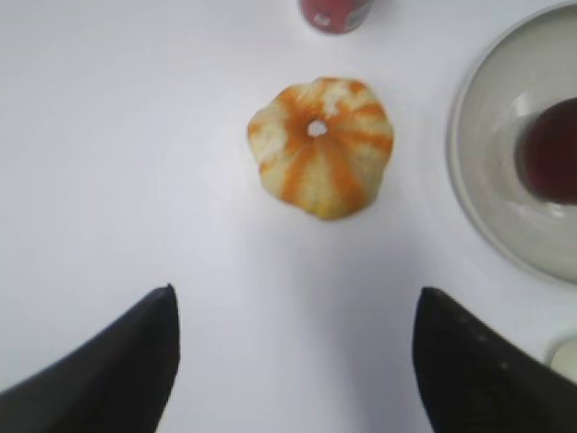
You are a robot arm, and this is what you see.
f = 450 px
> Where in the image can you see a plate?
column 480, row 197
> The surface at column 543, row 333 — depth?
34.0 cm
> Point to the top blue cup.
not in this picture
